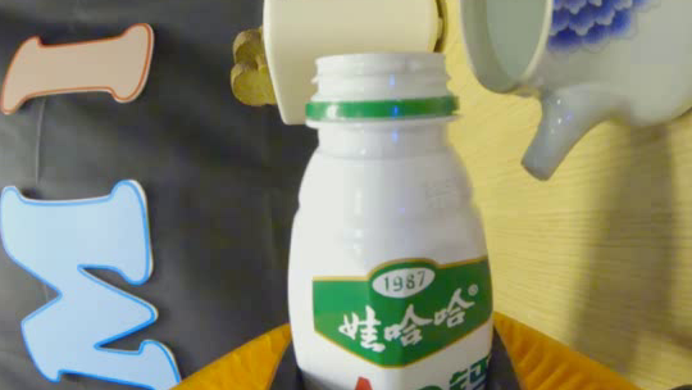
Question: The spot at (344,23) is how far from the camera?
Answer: 31.8 cm

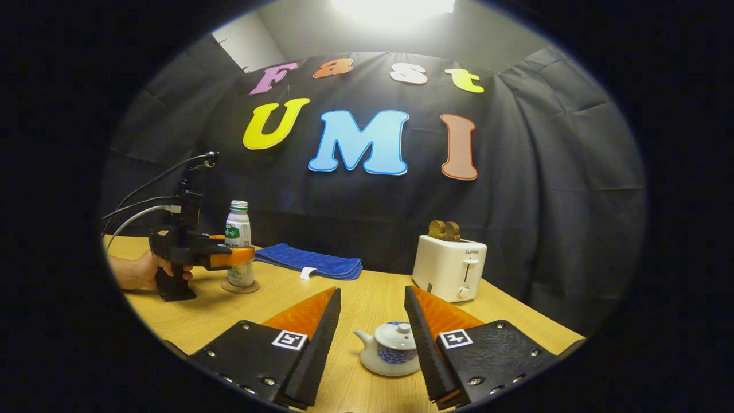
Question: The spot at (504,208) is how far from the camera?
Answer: 52.9 cm

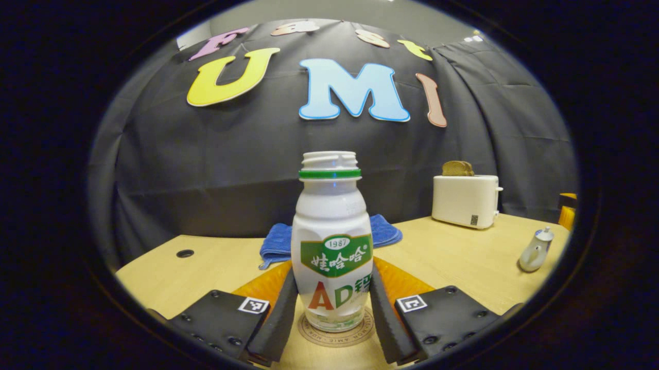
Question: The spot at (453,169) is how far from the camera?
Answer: 39.7 cm

